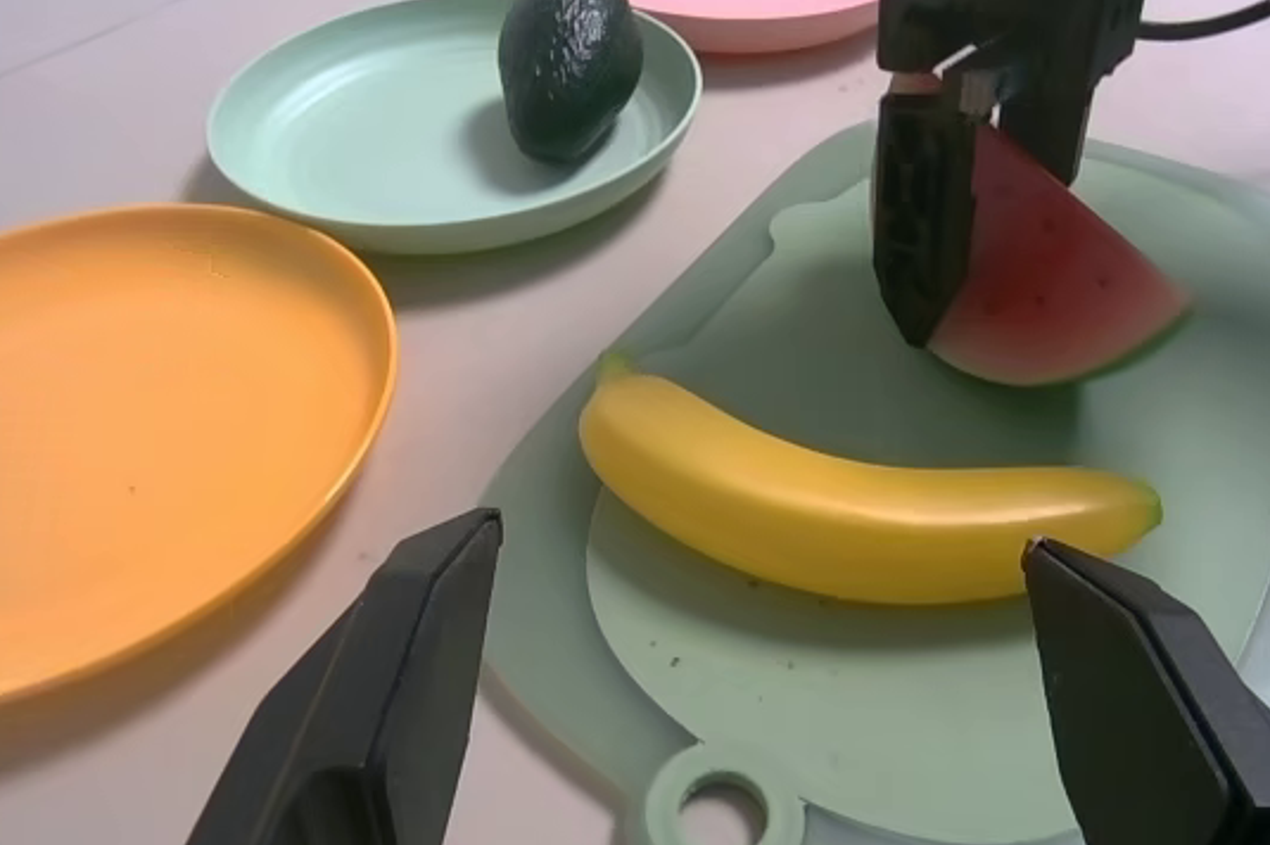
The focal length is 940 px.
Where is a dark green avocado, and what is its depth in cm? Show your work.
Pixel: (570, 58)
Edges: (502, 34), (630, 97)
Size in pixels = √((630 − 502)² + (97 − 34)²) = 143 px
Physical size ≈ 5.3 cm
Distance = focal length × physical size / size in pixels = 940 × 5.3 / 143 = 34.8 cm
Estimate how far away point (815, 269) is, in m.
0.324
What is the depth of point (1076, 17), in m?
0.234
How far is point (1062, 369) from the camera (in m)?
0.254
